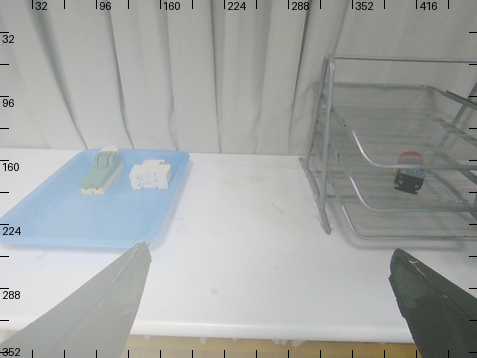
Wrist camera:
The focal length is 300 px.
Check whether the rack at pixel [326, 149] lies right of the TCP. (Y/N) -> Y
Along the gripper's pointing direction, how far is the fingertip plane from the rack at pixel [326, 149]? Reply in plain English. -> Roughly 38.5 cm.
